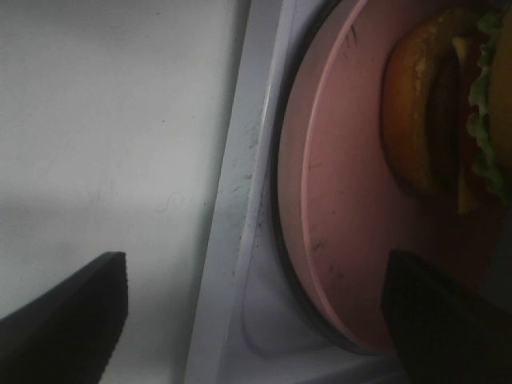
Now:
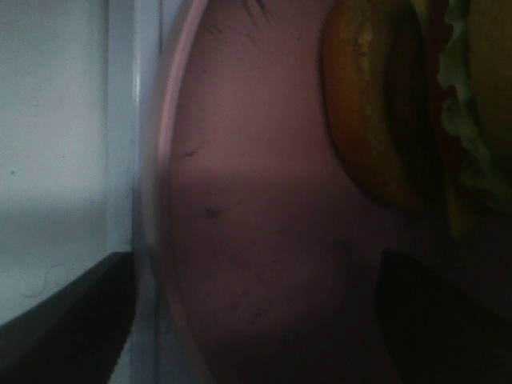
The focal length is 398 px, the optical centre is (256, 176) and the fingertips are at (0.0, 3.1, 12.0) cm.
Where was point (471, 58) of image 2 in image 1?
[490, 90]
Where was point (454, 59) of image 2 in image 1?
[479, 89]
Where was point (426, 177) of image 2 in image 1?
[443, 168]
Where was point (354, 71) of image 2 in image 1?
[410, 88]
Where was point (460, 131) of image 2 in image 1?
[476, 135]
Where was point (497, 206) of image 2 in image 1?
[491, 190]
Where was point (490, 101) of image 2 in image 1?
[498, 118]
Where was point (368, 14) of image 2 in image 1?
[424, 53]
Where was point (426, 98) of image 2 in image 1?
[454, 113]
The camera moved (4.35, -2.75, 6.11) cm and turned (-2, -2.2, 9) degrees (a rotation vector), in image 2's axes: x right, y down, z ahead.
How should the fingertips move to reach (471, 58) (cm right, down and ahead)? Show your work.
Same point in image 1: (490, 90)
Lens distortion: small, but the shift is too small to rely on once the turn is undone
Depth ≈ 11.4 cm
Right of the camera = (x - centre x) · depth / focal length = (471 - 256) · 11.4 / 398 = 6.2 cm
Down from the camera = (y - centre y) · depth / focal length = (58 - 176) · 11.4 / 398 = -3.4 cm
Offset = (right, down, depth) - fingertips = (6.2, -3.4, 11.4) - (0.0, 3.1, 12.0) = (6.2, -6.5, -0.6) cm
Between the fingers? no
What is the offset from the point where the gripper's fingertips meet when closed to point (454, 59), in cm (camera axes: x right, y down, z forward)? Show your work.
Same point in image 1: (479, 89)
Lens distortion: small
Without the rotation = (479, 89) rotated by (2, 2.2, -9) degrees = (484, 36)
Parallax in x = 484 - 454 = 30 px
Pixels from centre = 484 - 256 = 228 px
Depth = (focal length · move right - pixels from centre · move ahead) / parallax = (398 · 4.35 - 228 · 6.11) / 30 = (1731.3 - 1393.08) / 30 = 338.22 / 30 = 11.3 cm
Right of the camera = (x - centre x) · depth / focal length = (454 - 256) · 11.3 / 398 = 5.6 cm
Down from the camera = (y - centre y) · depth / focal length = (59 - 176) · 11.3 / 398 = -3.3 cm
Offset = (right, down, depth) - fingertips = (5.6, -3.3, 11.3) - (0.0, 3.1, 12.0) = (5.6, -6.4, -0.7) cm
Between the fingers? no
